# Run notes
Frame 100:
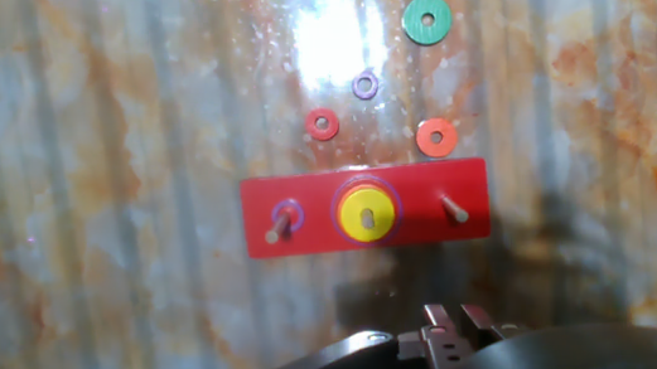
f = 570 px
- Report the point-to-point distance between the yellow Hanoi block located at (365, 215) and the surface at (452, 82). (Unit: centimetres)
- Taking depth into account, the yellow Hanoi block located at (365, 215) and the surface at (452, 82) are 11.7cm apart.
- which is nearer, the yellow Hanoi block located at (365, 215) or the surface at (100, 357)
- Comparing how far the yellow Hanoi block located at (365, 215) and the surface at (100, 357) are from the camera, the nearer is the yellow Hanoi block located at (365, 215).
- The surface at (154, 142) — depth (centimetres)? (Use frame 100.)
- The camera sees the surface at (154, 142) at a depth of 42.9cm.
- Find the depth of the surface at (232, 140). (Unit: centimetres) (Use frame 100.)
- Looking through the camera, the surface at (232, 140) is about 42.5cm away.
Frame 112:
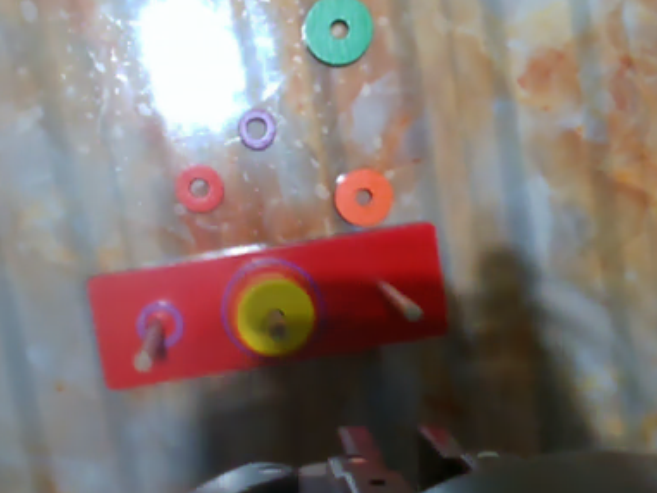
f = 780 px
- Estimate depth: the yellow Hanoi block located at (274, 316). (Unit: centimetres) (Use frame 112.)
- From the lens, the yellow Hanoi block located at (274, 316) is about 36.4cm away.
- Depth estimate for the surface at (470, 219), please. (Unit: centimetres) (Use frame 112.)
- The distance from the camera to the surface at (470, 219) comes out to 41.5cm.
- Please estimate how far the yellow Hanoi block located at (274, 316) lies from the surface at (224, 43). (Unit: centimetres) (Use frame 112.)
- The yellow Hanoi block located at (274, 316) and the surface at (224, 43) sit about 14.0cm from each other.
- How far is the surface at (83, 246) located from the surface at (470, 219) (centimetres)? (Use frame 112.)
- Measured in 3D, the distance from the surface at (83, 246) to the surface at (470, 219) is 20.1cm.
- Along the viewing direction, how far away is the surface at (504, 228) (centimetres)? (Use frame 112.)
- The surface at (504, 228) is at a depth of 41.8cm.
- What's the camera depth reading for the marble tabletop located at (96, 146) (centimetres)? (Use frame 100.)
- From where the picture was taken, the marble tabletop located at (96, 146) is about 43.2cm away.
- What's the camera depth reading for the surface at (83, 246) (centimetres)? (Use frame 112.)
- The surface at (83, 246) has a depth from the camera of 39.2cm.
